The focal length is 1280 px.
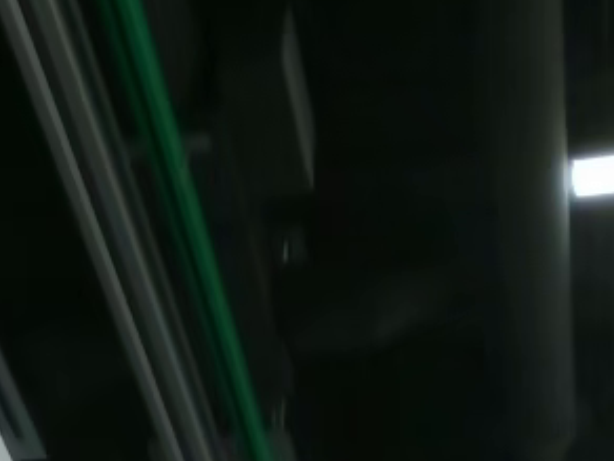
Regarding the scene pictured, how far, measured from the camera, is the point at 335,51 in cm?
254.5

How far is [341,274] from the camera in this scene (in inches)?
120.02

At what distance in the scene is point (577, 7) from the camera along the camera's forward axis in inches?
103.58

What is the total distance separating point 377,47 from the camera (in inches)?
100.24

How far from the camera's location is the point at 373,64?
8.454 ft

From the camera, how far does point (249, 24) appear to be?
94.43 inches

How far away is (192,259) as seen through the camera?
2463 mm

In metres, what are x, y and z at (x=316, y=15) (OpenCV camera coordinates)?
(0.017, -0.411, 2.484)

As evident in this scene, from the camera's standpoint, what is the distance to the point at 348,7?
2470mm

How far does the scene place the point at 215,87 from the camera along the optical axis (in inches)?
95.32

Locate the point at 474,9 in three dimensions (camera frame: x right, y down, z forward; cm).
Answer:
(31.4, -41.8, 248.9)

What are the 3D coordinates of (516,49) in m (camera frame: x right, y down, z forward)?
(0.406, -0.353, 2.569)
